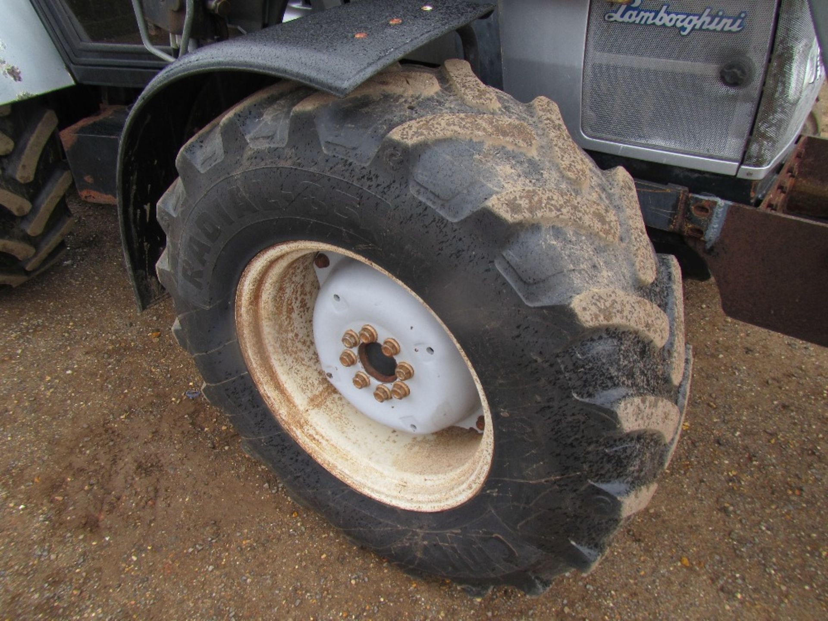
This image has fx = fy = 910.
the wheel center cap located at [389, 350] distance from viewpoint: 5.9 feet.
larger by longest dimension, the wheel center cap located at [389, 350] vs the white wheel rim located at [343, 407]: The white wheel rim.
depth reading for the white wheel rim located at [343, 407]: 6.8 feet.
